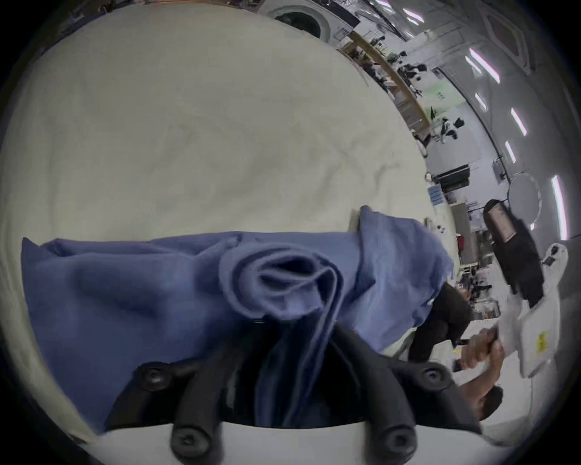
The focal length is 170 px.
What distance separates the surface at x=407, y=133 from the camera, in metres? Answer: 0.589
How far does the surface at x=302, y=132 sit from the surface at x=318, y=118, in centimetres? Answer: 5.2
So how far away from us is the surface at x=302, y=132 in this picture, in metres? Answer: 0.166
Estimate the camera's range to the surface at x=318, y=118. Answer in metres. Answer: 0.190
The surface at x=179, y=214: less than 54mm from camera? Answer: No
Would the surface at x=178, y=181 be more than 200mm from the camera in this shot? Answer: No
